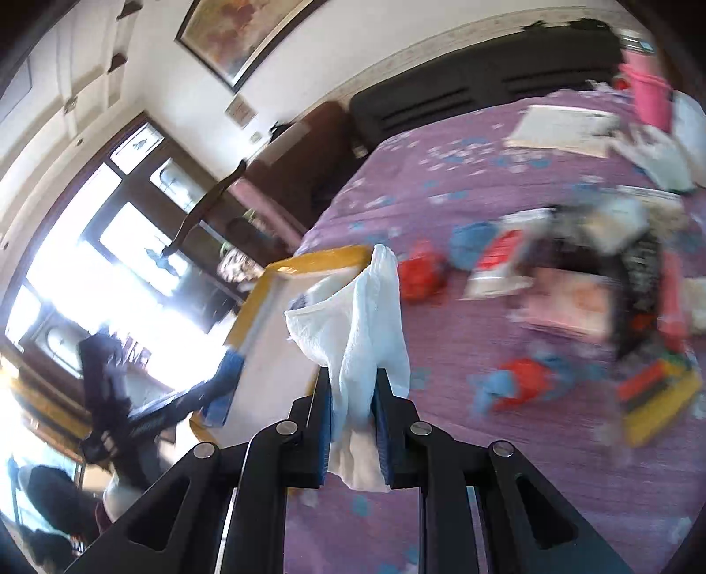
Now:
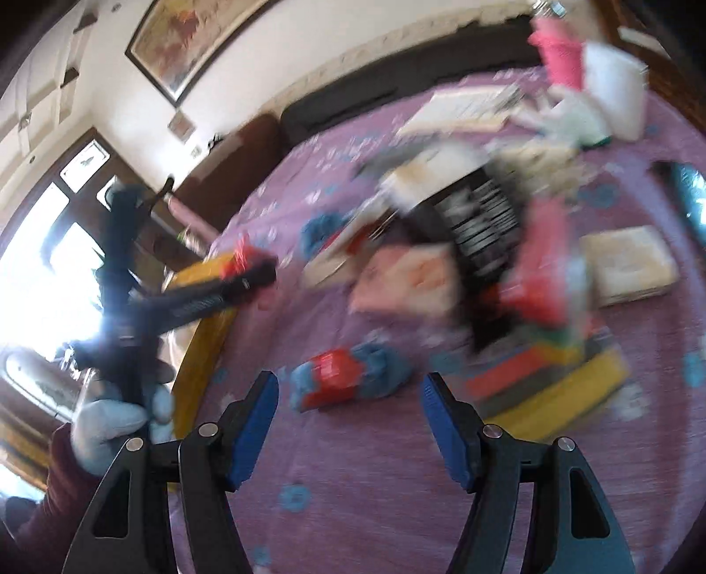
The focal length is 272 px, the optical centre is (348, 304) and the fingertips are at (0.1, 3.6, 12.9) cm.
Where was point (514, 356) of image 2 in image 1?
[646, 370]
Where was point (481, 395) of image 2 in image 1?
[624, 399]
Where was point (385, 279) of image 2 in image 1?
[553, 298]
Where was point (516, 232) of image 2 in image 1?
[657, 277]
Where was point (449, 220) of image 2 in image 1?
[627, 264]
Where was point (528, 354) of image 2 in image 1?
[656, 369]
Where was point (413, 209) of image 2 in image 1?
[606, 252]
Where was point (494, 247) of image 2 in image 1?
[648, 287]
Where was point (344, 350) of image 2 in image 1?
[534, 361]
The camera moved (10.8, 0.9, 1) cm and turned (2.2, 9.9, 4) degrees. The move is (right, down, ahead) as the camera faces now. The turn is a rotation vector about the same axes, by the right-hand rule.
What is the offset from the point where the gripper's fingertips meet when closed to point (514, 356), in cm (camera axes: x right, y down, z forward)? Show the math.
Match in image 1: (646, 370)
Lens distortion: too large to triangulate
Depth ≈ 12.6 cm
Right of the camera ≈ 9.0 cm
Down from the camera ≈ 2.8 cm
From the fingertips = (right, down, depth) - fingertips = (9.0, 2.8, 12.6) - (0.1, 3.6, 12.9) = (8.9, -0.8, -0.3) cm
Is that point where the fingertips would close? no
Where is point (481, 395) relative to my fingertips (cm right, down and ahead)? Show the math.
Match in image 1: (624, 399)
Lens distortion: too large to triangulate
Depth ≈ 12.7 cm
Right of the camera ≈ 7.1 cm
Down from the camera ≈ 4.9 cm
From the fingertips = (right, down, depth) - fingertips = (7.1, 4.9, 12.7) - (0.1, 3.6, 12.9) = (7.0, 1.3, -0.2) cm
Is that point where the fingertips would close? no
